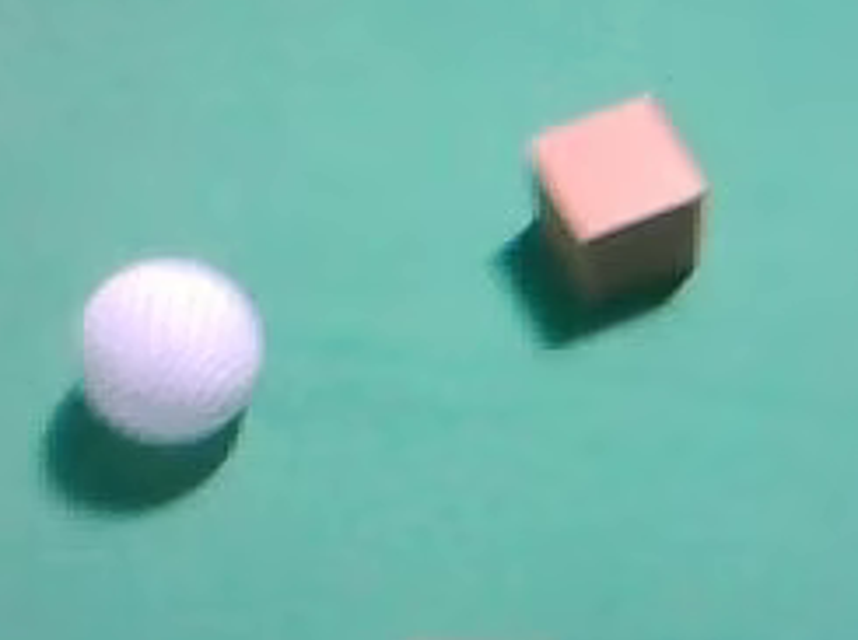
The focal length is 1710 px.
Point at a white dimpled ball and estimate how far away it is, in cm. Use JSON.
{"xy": [169, 326], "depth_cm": 36.7}
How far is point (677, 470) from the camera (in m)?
0.386
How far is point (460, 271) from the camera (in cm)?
41.2
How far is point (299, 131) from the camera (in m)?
0.433
